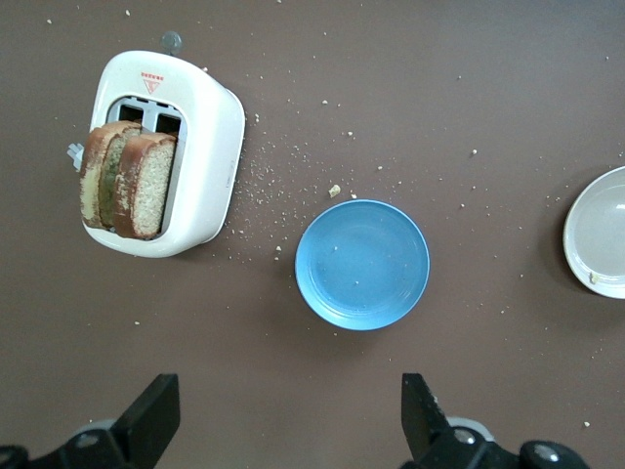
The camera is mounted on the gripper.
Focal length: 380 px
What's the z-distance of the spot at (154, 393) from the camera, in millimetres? 130 mm
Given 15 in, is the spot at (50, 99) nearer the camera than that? no
